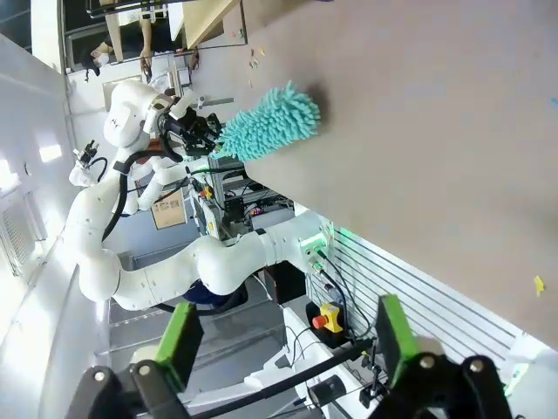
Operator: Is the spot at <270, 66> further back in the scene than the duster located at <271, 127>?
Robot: Yes.
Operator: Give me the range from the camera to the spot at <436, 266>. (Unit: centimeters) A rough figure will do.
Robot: Estimated at 40 centimeters.
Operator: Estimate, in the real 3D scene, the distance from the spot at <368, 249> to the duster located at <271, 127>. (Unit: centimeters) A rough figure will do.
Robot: Looks like 41 centimeters.
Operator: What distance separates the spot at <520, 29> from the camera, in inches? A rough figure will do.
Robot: 8 inches.
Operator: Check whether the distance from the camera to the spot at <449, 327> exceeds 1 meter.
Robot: No.
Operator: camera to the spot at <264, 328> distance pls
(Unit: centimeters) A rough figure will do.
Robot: Its depth is about 382 centimeters.
